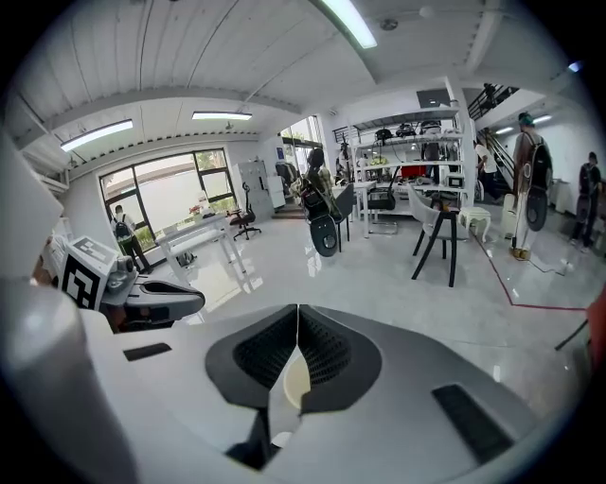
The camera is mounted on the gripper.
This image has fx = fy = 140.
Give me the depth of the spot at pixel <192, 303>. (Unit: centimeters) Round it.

roughly 16 cm

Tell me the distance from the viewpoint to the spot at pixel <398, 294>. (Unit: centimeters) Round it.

roughly 97 cm

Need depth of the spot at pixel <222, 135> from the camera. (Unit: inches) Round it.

roughly 131 in

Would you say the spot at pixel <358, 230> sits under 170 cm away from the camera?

no

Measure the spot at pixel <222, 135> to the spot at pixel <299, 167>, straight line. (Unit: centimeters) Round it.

roughly 319 cm

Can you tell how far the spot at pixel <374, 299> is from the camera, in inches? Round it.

roughly 39 in

